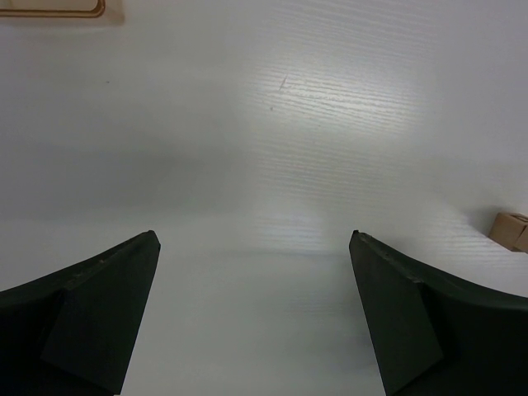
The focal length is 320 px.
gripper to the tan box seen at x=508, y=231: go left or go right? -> right
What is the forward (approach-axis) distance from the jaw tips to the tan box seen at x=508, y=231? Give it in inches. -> 3.8
